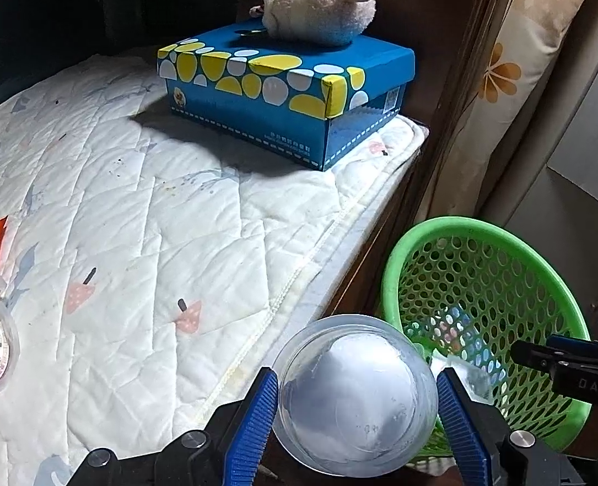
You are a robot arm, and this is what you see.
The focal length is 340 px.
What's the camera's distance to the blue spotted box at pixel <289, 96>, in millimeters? Roughly 241 millimeters from the viewpoint.
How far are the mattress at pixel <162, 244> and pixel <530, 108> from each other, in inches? It's about 31.3 inches.
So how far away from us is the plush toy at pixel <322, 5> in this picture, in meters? Roughly 0.232 meters from the viewpoint.
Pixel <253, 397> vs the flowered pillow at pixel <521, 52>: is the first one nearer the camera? Yep.
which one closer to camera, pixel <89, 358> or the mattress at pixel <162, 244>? Pixel <89, 358> is closer to the camera.
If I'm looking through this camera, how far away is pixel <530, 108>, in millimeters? It's about 612 millimeters away.
